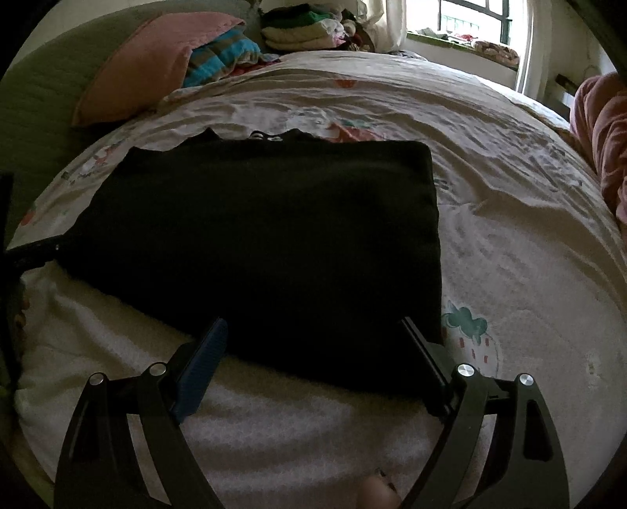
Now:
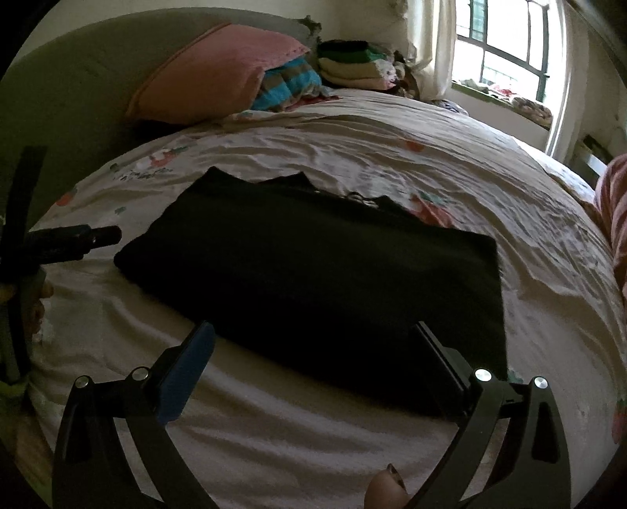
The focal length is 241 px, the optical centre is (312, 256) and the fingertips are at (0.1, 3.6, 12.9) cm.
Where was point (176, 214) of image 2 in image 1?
[104, 201]
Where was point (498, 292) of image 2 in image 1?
[432, 201]
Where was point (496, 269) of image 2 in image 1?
[428, 175]
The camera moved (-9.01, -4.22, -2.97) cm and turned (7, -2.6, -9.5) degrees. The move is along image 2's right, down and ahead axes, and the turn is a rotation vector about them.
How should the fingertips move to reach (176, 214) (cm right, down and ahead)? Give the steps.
In image 1: (104, 201)
Lens distortion: too large to triangulate
Estimated depth: about 27.9 cm
Right of the camera: about -18.0 cm
Down from the camera: about -5.6 cm
Offset = (right, down, depth) - fingertips = (-18.0, -5.6, 27.9) - (0.1, 3.6, 12.9) = (-18.1, -9.2, 15.0) cm
Is that point where the fingertips would close? no
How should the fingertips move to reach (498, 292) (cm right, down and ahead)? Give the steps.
In image 1: (432, 201)
Lens distortion: too large to triangulate
Estimated depth: about 18.6 cm
Right of the camera: about 18.7 cm
Down from the camera: about 3.6 cm
Offset = (right, down, depth) - fingertips = (18.7, 3.6, 18.6) - (0.1, 3.6, 12.9) = (18.6, 0.0, 5.7) cm
Is that point where the fingertips would close? no
